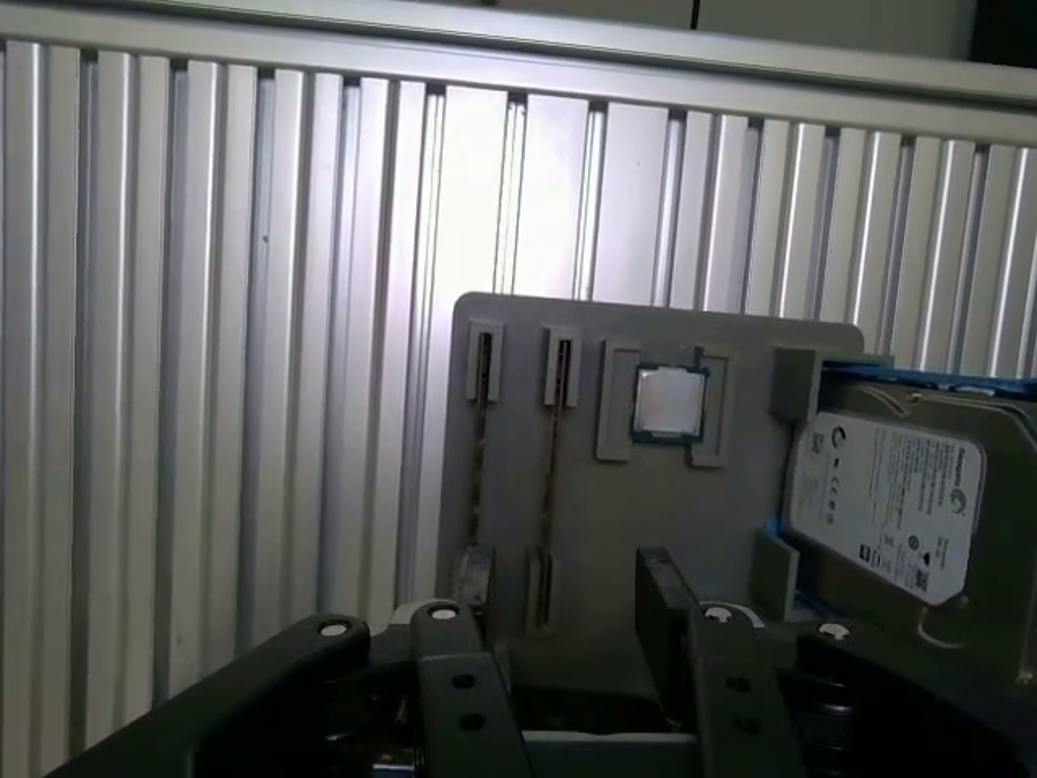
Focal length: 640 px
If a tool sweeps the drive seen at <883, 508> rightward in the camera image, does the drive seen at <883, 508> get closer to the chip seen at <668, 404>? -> No.
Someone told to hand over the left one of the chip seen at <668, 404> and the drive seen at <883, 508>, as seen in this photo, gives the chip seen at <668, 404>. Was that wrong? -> No.
